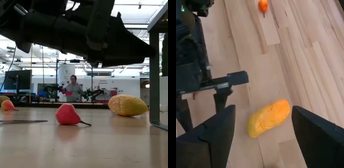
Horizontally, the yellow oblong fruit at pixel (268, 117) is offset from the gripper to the right.
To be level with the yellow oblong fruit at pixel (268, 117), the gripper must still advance 20 cm.
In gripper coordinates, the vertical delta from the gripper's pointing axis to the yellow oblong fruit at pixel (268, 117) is 13 cm down.
